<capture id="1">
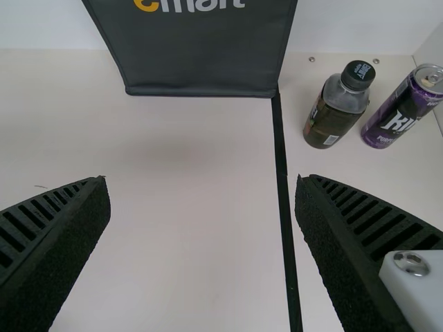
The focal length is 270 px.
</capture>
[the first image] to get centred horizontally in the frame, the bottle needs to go left.
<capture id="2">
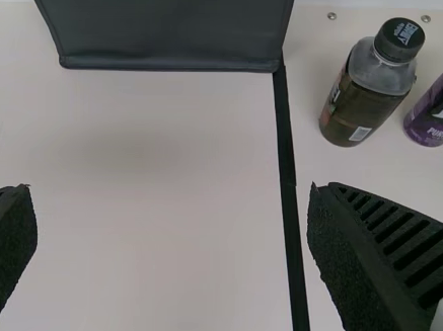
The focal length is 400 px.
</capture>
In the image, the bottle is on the right.
